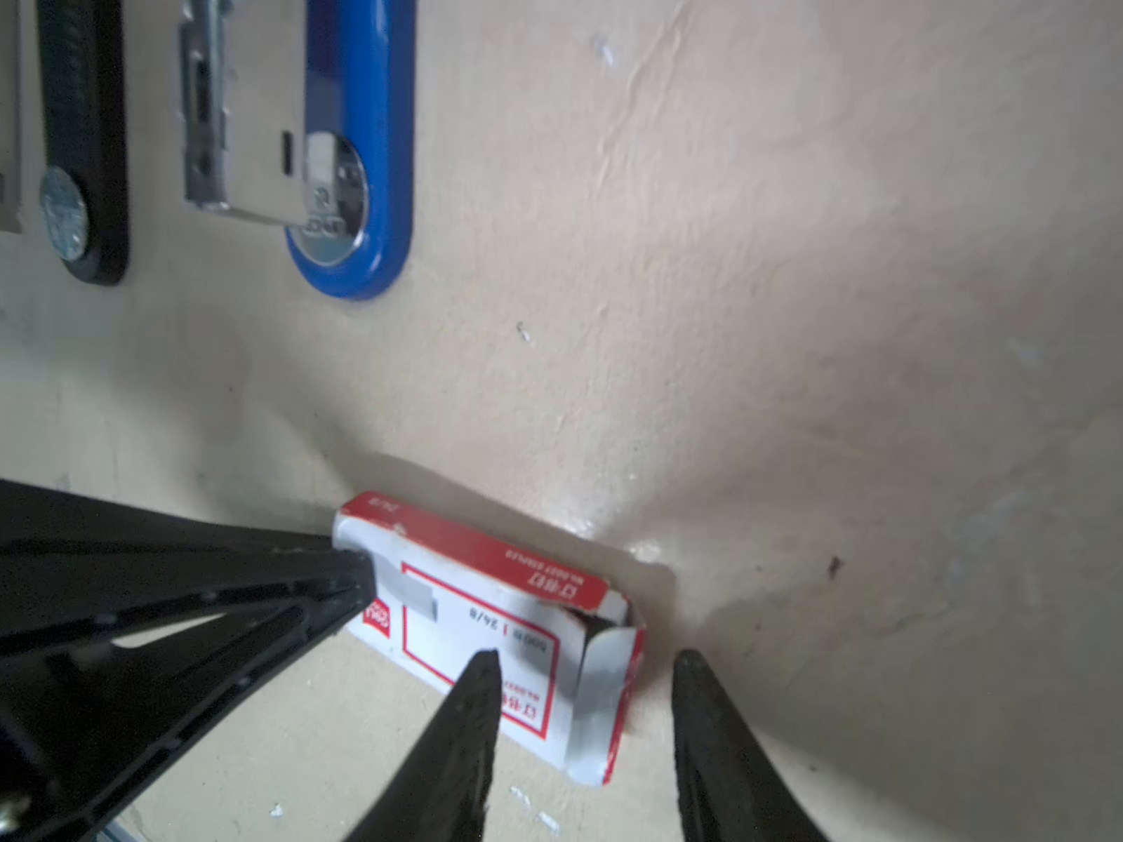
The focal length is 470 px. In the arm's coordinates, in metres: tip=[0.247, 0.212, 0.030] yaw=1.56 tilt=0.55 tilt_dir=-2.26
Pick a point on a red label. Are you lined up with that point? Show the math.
Red label: pixel (521, 568)
Going straight down, the gripper lands at: (588, 676)
Offset right in the picture ≈ -0.018 m
Offset up in the picture ≈ 0.017 m
Picture right, in the arm's axes = (cos(yaw), sin(yaw)) = (cos(1.56), sin(1.56)) = (0.011, 1.000)
Picture up, in the arm's axes = (-sin(yaw), cos(yaw)) = (-1.000, 0.011)
Move = offset right · picture right + offset up · picture up = -0.018 · (0.011, 1.000) + 0.017 · (-1.000, 0.011) = (-0.017, -0.018) m
Target = tip + move = (0.247, 0.212) + (-0.017, -0.018) = (0.230, 0.194) m
Length of the move = √((-0.017)² + (-0.018)²) = 0.025 m
Lined up (within 0.02 m)? 0.025 ≥ 0.02, so no
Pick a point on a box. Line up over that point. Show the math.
Box: pixel (470, 594)
Going straight down, the gripper lands at: (588, 676)
Offset right in the picture ≈ -0.029 m
Offset up in the picture ≈ 0.011 m
Picture right, in the arm's axes = (cos(yaw), sin(yaw)) = (cos(1.56), sin(1.56)) = (0.011, 1.000)
Picture up, in the arm's axes = (-sin(yaw), cos(yaw)) = (-1.000, 0.011)
Move = offset right · picture right + offset up · picture up = -0.029 · (0.011, 1.000) + 0.011 · (-1.000, 0.011) = (-0.011, -0.029) m
Target = tip + move = (0.247, 0.212) + (-0.011, -0.029) = (0.236, 0.183) m
Length of the move = √((-0.011)² + (-0.029)²) = 0.031 m
Lined up before moving (within 0.02 m)? 0.031 ≥ 0.02, so no
